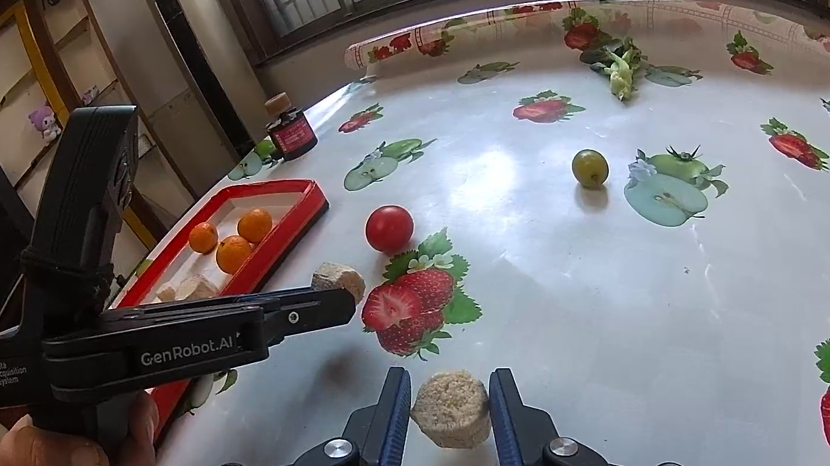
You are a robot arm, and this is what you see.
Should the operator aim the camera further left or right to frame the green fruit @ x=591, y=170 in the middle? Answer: right
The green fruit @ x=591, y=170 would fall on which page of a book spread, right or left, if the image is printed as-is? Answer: right
